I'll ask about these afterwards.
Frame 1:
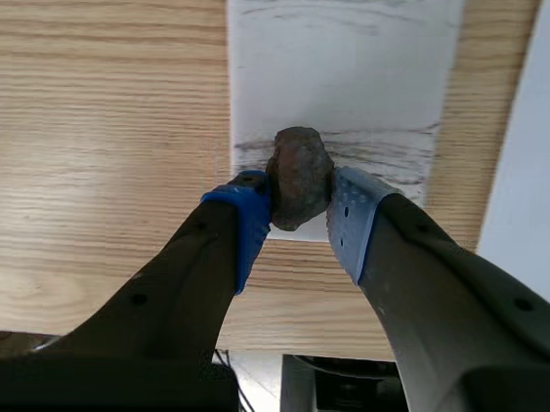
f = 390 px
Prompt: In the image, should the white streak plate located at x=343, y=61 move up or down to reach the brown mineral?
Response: Down

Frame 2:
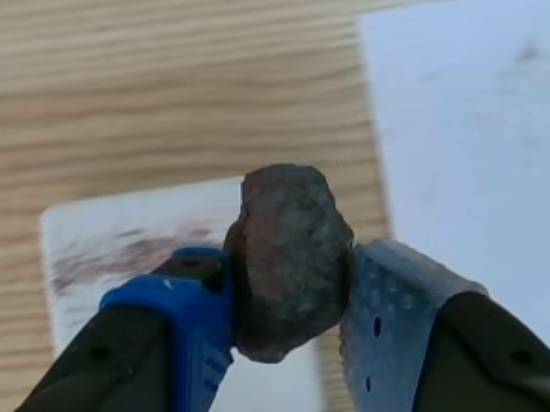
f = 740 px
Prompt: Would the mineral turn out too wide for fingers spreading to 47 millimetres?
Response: No

